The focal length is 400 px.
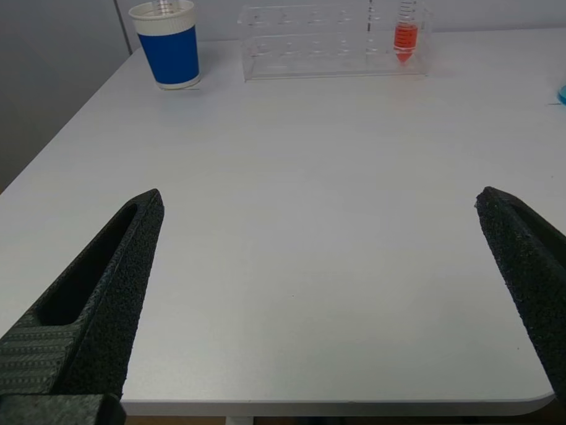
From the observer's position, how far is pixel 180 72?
0.520 m

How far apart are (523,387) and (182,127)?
0.393 meters

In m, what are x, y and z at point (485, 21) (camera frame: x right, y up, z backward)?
(0.333, 0.313, -0.640)

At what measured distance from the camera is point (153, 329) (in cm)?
25.6

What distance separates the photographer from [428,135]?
406 millimetres

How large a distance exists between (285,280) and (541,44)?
575 mm

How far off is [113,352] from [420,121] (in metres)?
0.412

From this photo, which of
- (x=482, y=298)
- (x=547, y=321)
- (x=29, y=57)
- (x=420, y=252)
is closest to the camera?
(x=547, y=321)

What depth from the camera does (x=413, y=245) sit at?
0.292 metres

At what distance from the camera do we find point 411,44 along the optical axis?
50.4cm

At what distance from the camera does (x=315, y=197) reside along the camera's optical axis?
34.3 cm

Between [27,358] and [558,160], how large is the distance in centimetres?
41.9

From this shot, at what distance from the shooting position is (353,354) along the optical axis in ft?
0.763

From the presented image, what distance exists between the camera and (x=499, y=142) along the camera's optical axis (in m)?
0.386

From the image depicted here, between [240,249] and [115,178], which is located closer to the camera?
[240,249]

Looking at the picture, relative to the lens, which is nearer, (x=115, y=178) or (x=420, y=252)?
(x=420, y=252)

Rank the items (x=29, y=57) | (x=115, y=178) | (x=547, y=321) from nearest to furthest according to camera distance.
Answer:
(x=547, y=321)
(x=115, y=178)
(x=29, y=57)

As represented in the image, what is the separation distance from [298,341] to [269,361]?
2.1 centimetres

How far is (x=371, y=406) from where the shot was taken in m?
0.213

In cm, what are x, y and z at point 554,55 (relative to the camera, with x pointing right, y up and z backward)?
(38.2, 22.0, -54.6)

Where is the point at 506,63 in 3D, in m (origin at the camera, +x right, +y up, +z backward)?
(0.306, 0.203, -0.533)

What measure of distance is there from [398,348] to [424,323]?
25 mm

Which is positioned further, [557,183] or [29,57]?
[29,57]
